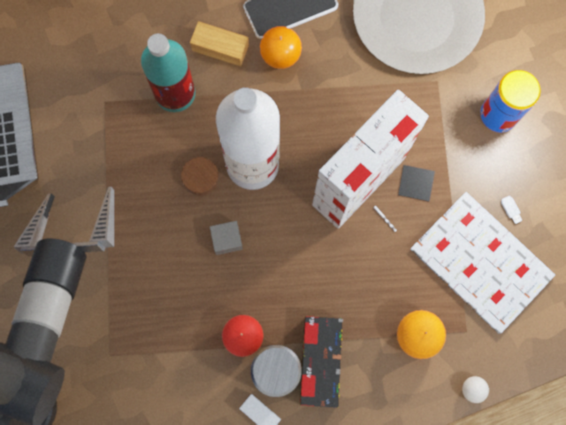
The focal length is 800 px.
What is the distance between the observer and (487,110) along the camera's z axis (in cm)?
131.5

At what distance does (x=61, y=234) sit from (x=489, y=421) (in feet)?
3.601

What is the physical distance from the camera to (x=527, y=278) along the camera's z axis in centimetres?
129.1

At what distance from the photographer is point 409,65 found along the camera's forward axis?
1361 mm

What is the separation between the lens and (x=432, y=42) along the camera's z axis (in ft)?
4.544

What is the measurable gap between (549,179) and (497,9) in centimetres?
31.6

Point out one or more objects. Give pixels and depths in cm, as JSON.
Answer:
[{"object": "can", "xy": [510, 101], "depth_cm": 123.8}]

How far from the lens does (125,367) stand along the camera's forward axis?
126.7 centimetres

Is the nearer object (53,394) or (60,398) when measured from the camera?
(53,394)

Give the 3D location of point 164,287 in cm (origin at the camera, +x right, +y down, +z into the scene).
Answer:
(-19.3, 12.1, 129.4)

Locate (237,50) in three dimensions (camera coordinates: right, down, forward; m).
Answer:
(-0.077, -0.273, 1.348)

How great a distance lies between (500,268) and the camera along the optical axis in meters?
1.294

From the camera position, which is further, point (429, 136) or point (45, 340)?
point (429, 136)

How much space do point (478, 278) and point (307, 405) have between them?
0.344 metres

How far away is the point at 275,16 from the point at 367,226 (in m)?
0.401

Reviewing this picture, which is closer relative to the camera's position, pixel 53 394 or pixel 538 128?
pixel 53 394

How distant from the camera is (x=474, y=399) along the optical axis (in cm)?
123.0

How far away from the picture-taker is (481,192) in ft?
4.373
